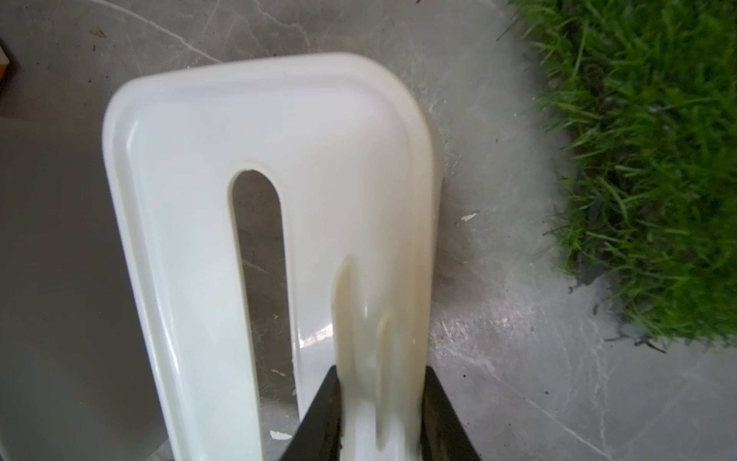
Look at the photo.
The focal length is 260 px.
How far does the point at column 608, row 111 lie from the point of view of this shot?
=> Around 95 mm.
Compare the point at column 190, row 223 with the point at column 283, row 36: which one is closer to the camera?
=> Going with the point at column 190, row 223.
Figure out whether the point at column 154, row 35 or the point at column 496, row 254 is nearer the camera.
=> The nearer one is the point at column 496, row 254.
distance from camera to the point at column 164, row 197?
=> Around 104 mm.
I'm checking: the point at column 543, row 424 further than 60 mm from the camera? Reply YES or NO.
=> YES.
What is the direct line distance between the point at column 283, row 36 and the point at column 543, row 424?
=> Approximately 242 mm.
